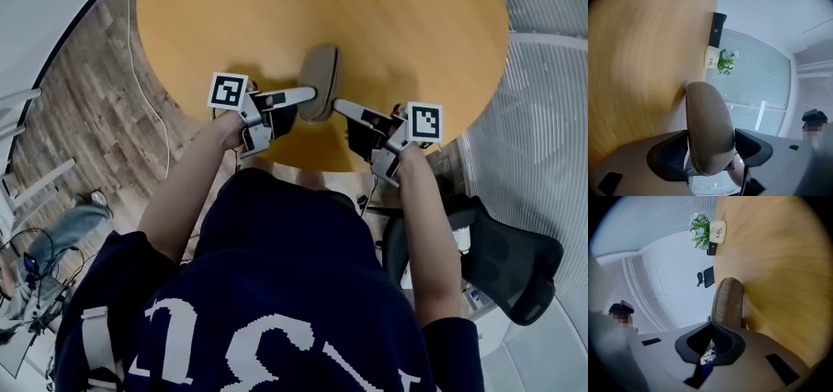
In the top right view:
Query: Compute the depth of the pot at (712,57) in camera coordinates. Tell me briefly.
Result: Around 0.324 m.
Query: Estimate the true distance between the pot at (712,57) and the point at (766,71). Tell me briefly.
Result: Straight line: 1.039 m.
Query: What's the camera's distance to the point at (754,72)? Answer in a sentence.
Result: It's roughly 0.847 m from the lens.
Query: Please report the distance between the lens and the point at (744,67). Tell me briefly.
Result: Close to 0.835 m.
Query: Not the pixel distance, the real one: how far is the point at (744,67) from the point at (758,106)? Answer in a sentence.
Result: I'd say 0.630 m.
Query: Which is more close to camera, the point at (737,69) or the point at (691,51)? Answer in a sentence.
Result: The point at (691,51) is closest.
